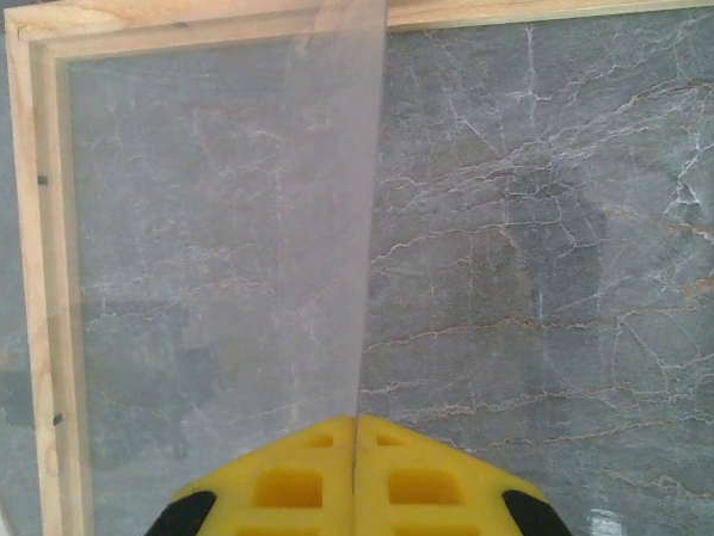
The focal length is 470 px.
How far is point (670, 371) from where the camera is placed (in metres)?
0.15

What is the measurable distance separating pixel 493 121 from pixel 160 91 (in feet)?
0.48

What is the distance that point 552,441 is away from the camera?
171 mm

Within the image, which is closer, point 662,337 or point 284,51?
point 662,337

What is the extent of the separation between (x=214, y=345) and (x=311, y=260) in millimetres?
66

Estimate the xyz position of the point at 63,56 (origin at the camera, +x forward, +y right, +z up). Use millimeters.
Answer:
(219, -139, 100)

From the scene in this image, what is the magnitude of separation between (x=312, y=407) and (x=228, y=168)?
11.0 centimetres

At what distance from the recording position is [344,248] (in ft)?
0.61

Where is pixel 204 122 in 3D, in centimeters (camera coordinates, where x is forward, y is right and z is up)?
(20.2, -6.6, 6.4)

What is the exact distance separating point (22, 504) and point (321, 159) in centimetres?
28.6

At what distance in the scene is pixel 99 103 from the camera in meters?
0.22

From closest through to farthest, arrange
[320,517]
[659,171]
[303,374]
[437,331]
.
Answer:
[320,517], [659,171], [437,331], [303,374]

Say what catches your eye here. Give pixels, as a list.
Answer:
- clear sheet (233, 219)

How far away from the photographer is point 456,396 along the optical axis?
0.594 feet

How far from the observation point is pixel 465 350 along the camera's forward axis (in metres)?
0.18

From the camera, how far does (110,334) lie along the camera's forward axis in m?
0.24

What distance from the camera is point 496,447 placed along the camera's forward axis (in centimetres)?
17.8

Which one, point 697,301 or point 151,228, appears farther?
point 151,228
